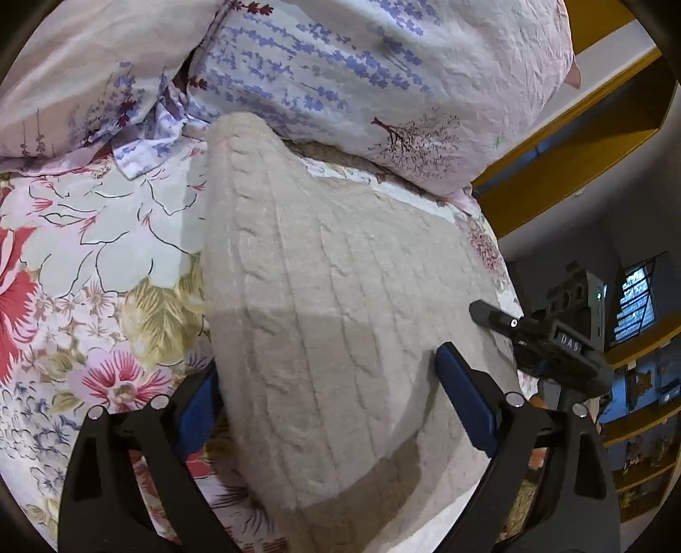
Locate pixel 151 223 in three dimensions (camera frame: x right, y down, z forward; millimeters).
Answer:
(-102, -29, 114)

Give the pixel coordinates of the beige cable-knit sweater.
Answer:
(332, 323)

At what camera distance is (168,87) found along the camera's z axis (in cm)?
11.2

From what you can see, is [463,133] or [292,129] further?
[463,133]

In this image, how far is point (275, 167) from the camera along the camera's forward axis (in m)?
0.115

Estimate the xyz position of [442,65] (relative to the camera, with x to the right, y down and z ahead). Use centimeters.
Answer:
(8.4, -17.4, 14.9)

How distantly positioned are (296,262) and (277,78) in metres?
0.138

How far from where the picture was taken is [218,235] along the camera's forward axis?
8.9 cm

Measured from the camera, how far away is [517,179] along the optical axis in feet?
4.150

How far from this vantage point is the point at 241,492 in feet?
0.280

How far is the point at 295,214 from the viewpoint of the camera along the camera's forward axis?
0.108 meters

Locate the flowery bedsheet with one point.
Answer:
(85,255)

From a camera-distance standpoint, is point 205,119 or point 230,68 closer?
point 230,68

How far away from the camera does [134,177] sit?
112 millimetres

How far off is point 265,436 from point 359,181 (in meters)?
0.235

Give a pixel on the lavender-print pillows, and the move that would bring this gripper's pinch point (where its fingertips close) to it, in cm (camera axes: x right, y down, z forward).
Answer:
[383, 77], offset (3.4, -18.8, 2.5)

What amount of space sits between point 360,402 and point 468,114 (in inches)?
10.57

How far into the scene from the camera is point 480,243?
0.421m

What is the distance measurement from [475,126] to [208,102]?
25.7 centimetres

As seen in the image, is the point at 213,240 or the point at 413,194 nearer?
the point at 213,240
